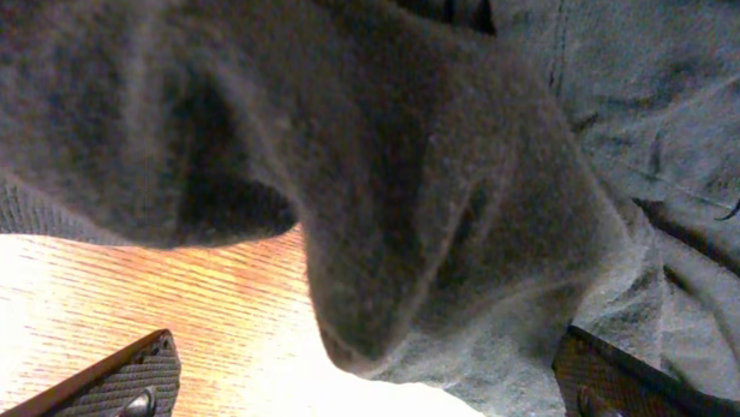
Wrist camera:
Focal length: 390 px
1. Range to the spot at pixel column 194, row 267 (cm)? Answer in a sentence.
It's about 11.0 centimeters away.
2. How far is the spot at pixel column 627, row 135 from the spot at pixel column 506, row 31 (cm)? Tell me briefly.
Around 4.8 centimeters.
3. Does the spot at pixel column 506, row 31 lie beyond 21 centimeters of the camera? True or false?
False.
4. More than 7.8 centimeters between the camera and the spot at pixel column 9, row 357? True or false?
True.
